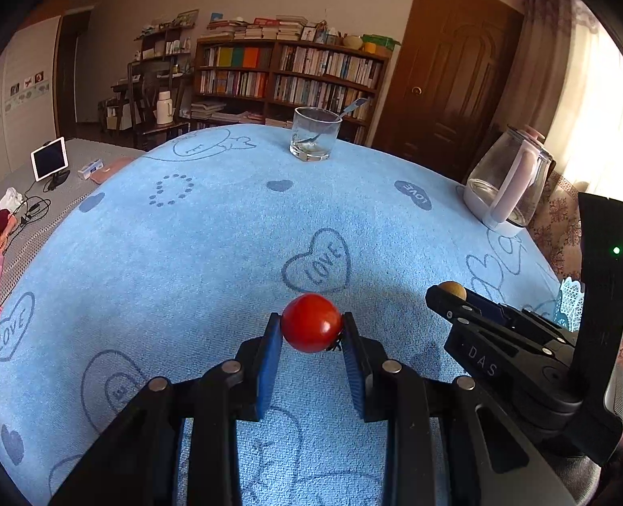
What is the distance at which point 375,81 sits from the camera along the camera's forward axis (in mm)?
1381

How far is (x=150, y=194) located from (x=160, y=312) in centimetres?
15.2

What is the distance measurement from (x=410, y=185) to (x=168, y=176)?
0.37m

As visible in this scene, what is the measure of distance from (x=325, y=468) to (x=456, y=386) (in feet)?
0.33

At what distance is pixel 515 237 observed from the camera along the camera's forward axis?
14.55 inches

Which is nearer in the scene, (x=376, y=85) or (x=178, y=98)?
(x=376, y=85)

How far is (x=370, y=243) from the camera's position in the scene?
0.821 feet

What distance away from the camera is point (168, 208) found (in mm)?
221

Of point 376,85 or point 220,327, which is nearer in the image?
point 220,327

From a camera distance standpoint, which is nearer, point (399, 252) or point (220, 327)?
point (220, 327)

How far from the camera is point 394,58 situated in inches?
52.31

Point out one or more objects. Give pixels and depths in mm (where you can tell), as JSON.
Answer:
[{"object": "tablet", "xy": [50, 158]}, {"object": "small red tomato", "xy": [311, 328], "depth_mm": 105}]

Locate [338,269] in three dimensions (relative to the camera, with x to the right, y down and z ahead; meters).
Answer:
(0.023, 0.015, 0.218)

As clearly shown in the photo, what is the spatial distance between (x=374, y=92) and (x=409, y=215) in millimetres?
1586

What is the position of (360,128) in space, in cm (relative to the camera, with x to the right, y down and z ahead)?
(35.9, -92.1, 164.5)

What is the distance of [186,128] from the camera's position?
1600 mm

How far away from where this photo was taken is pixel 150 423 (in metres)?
0.04

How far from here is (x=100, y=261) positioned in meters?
0.16
